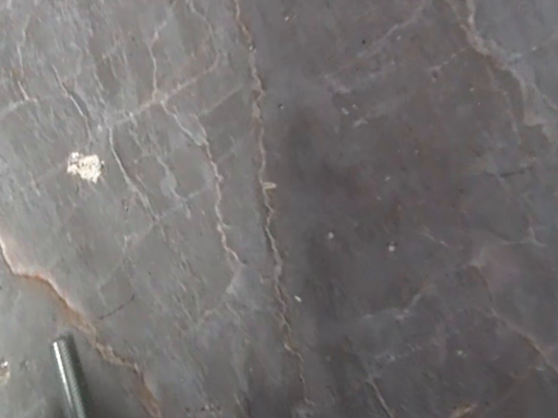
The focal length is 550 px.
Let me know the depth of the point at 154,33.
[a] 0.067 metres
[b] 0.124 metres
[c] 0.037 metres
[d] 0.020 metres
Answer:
[b] 0.124 metres
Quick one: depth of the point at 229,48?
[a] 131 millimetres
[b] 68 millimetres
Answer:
[a] 131 millimetres
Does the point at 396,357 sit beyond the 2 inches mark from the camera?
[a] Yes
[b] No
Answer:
[a] Yes
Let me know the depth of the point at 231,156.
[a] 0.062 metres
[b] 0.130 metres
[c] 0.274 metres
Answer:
[b] 0.130 metres
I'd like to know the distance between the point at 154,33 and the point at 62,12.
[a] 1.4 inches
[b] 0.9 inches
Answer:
[b] 0.9 inches
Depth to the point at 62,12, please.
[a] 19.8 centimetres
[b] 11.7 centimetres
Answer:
[b] 11.7 centimetres
